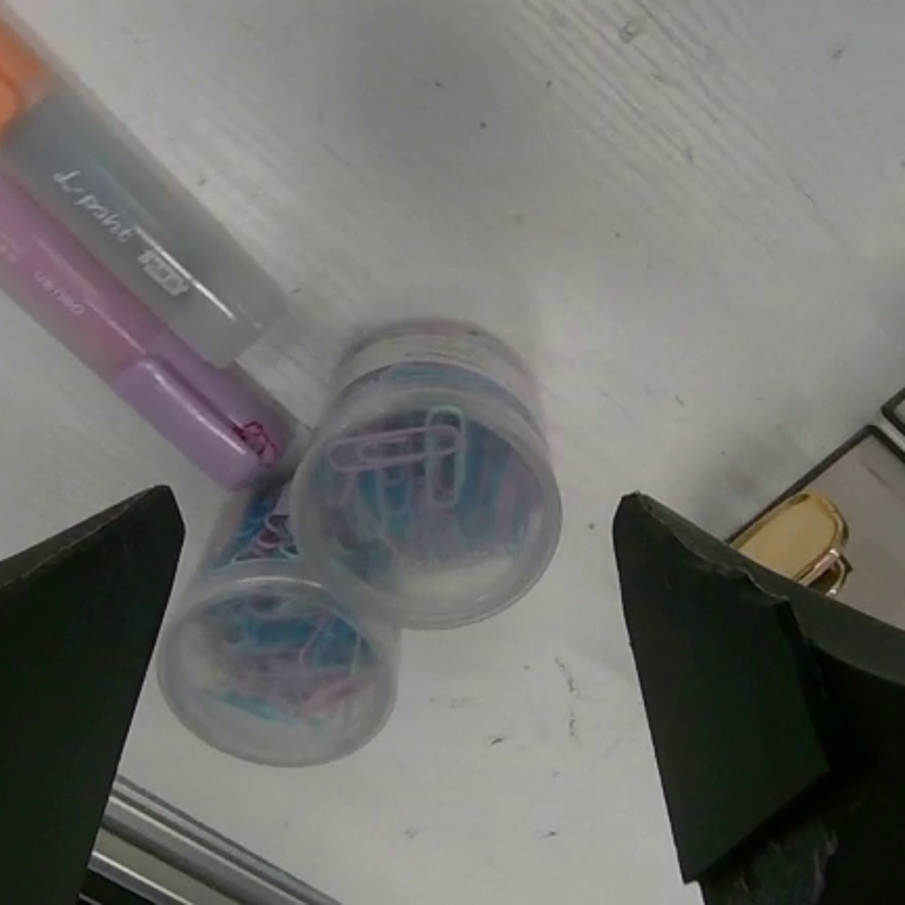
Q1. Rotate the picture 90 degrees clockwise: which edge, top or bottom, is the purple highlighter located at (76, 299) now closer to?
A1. top

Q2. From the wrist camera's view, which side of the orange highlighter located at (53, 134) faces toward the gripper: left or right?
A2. right

